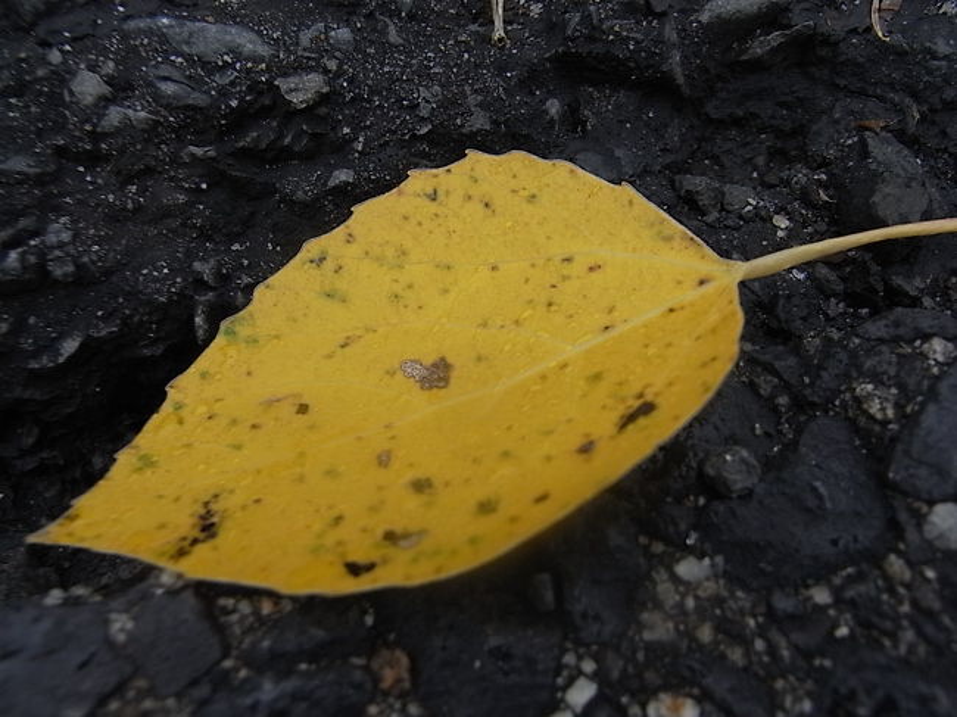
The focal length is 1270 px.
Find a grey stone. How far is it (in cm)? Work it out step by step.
Pixel: (804, 513)
Endpoints: (713, 552), (873, 474)
Size in the image = sqrt((873 - 713)^2 + (552 - 474)^2) = 178 px
Physical size ≈ 1.5 cm
Distance = focal length * physical size / size in the image = 1270 * 1.5 / 178 = 10.7 cm
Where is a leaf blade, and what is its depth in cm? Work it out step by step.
Pixel: (423, 383)
Endpoints: (40, 536), (711, 253)
Size in the image = sqrt((711 - 40)^2 + (536 - 253)^2) = 728 px
Physical size ≈ 6.1 cm
Distance = focal length * physical size / size in the image = 1270 * 6.1 / 728 = 10.6 cm
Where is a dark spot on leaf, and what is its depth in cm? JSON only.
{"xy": [200, 529], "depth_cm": 10.0}
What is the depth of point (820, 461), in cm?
10.8
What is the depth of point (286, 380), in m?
0.11
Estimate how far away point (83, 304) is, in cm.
12.5
